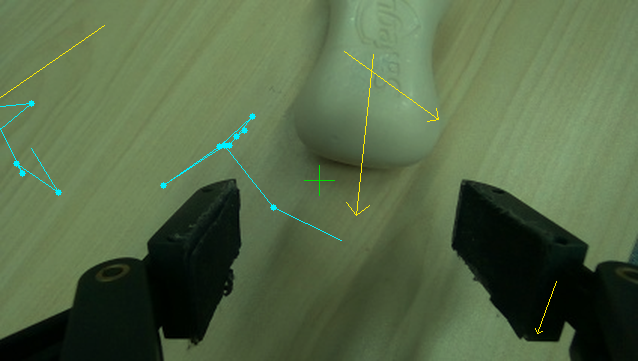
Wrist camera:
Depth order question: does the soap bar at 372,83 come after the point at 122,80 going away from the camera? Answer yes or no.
no
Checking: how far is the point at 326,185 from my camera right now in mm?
134
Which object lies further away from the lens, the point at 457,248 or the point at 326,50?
point at 326,50
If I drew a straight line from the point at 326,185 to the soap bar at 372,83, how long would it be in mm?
46
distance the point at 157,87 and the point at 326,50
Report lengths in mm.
83
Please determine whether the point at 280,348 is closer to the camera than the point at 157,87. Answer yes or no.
yes
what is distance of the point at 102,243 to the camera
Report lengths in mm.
134
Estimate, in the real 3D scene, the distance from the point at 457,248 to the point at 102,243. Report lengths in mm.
136
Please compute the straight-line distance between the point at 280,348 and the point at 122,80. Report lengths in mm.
136
